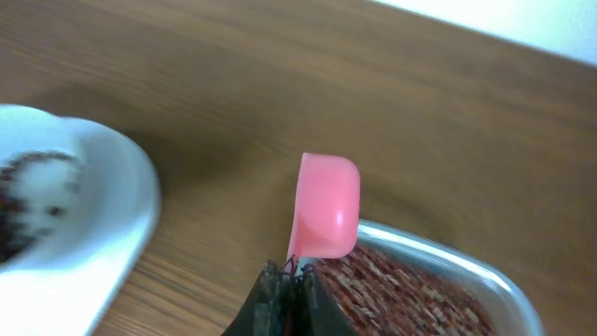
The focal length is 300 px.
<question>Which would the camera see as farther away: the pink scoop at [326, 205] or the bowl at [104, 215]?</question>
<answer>The bowl.</answer>
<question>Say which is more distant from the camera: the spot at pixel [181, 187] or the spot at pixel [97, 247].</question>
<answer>The spot at pixel [181, 187].</answer>
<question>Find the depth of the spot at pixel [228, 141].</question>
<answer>12.2 in.</answer>
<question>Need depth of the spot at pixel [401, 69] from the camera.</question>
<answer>14.0 in.</answer>
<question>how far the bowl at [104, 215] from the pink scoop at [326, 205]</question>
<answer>8.1 in.</answer>
